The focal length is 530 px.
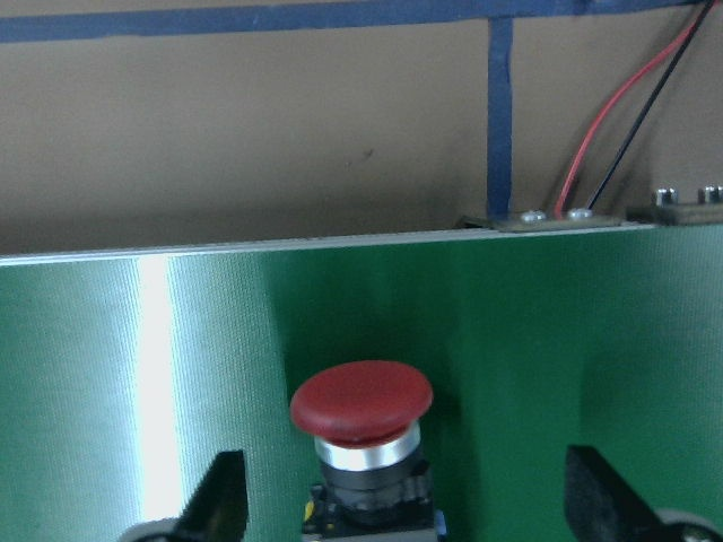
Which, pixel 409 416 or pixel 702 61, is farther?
pixel 702 61

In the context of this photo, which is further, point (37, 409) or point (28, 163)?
point (28, 163)

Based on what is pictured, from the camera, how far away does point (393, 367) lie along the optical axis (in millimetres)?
157

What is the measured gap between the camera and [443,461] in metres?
0.17

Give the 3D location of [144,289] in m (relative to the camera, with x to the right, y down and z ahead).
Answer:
(-0.068, 0.006, 0.163)

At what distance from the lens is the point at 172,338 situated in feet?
0.54

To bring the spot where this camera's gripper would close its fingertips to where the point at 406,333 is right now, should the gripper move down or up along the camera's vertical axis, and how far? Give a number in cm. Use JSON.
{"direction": "up", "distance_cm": 3.8}

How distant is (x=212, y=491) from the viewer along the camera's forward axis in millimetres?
122

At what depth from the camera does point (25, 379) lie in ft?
0.55

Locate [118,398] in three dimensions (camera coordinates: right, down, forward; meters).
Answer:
(-0.079, 0.041, 0.168)

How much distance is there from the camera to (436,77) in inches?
8.62

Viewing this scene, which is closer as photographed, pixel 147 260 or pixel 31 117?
pixel 147 260

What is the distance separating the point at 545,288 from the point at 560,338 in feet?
0.06

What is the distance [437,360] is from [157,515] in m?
0.11

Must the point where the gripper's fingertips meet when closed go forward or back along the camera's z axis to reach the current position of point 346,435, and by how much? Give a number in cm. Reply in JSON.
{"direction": "back", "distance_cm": 2.0}

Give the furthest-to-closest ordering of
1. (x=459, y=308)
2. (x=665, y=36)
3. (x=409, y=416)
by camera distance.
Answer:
(x=665, y=36)
(x=459, y=308)
(x=409, y=416)

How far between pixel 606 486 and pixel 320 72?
181mm

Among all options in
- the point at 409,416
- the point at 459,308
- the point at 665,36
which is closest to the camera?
the point at 409,416

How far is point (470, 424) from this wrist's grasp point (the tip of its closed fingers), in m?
0.03

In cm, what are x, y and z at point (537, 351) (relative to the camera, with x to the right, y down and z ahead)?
(5.4, 2.5, 16.4)

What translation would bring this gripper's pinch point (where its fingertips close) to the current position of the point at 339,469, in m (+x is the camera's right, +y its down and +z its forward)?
(-0.019, -0.002, -0.013)

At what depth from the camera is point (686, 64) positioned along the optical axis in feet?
0.71

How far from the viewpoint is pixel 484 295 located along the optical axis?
0.530 ft

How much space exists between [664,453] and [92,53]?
264mm

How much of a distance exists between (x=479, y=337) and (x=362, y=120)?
0.11m

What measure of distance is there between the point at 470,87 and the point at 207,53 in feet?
0.36

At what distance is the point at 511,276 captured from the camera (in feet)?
0.53
